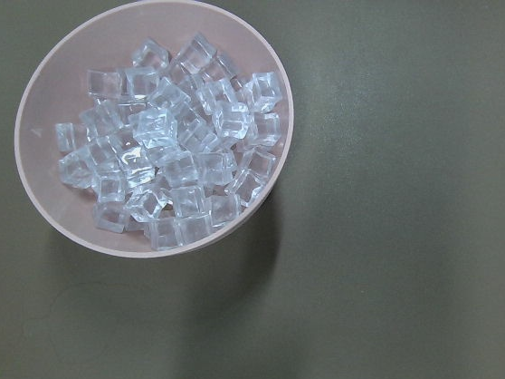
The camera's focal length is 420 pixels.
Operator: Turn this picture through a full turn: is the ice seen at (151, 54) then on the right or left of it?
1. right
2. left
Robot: 2. left
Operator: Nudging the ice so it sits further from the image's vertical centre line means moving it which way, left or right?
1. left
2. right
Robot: 1. left
